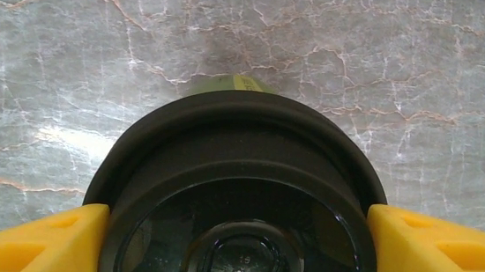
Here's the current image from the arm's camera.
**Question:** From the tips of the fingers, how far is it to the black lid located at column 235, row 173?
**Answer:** ~1.0 inches

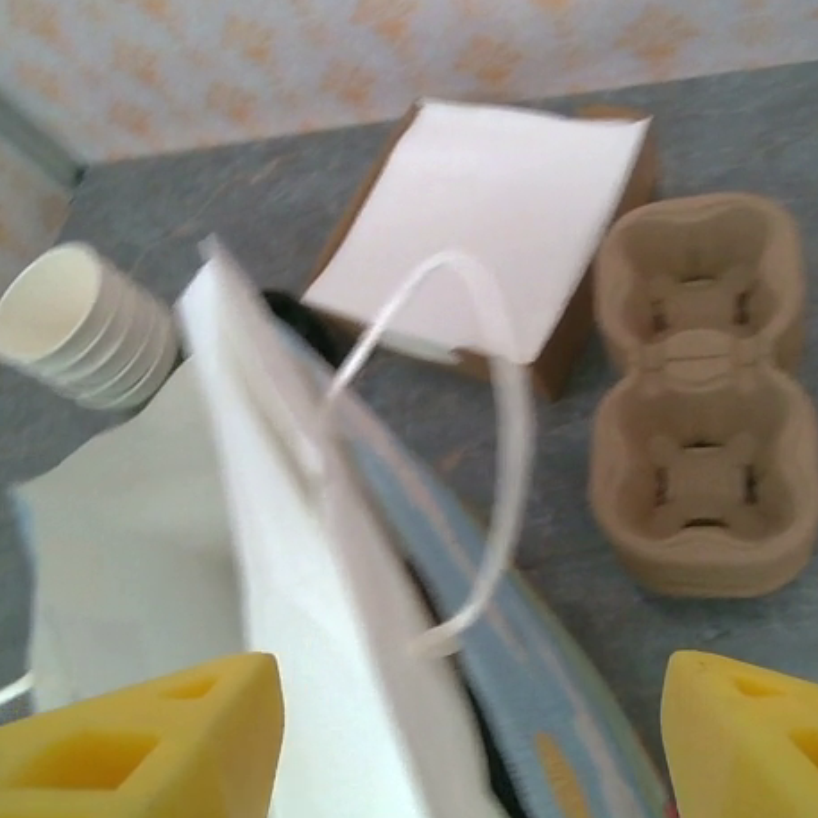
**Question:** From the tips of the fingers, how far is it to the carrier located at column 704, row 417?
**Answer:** ~11.8 inches

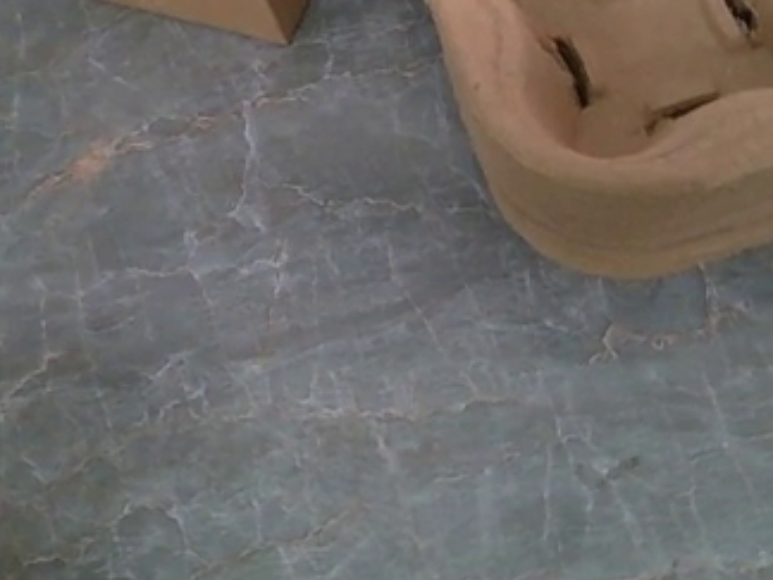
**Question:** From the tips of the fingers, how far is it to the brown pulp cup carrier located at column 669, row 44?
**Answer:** ~7.5 inches

